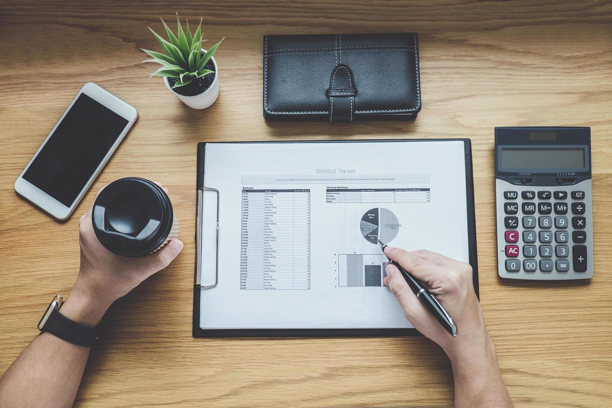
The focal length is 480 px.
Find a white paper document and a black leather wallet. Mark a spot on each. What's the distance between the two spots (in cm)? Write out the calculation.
White paper document: at (322, 228), depth ≈ 53.5 cm
Black leather wallet: at (341, 76), depth ≈ 53.3 cm
Gap in the image plane ≈ 16.9 cm
Depth gap = 53.5 − 53.3 = 0.2 cm
Straight-line distance = √(gap in the image plane² + depth gap²) = √(16.9² + 0.2²) = 16.9 cm
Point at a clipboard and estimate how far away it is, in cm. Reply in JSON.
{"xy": [314, 332], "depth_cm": 52.2}
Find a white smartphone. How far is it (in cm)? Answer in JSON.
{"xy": [76, 150], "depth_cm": 54.0}
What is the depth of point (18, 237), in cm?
54.2
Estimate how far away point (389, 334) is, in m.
0.52
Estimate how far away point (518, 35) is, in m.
0.56
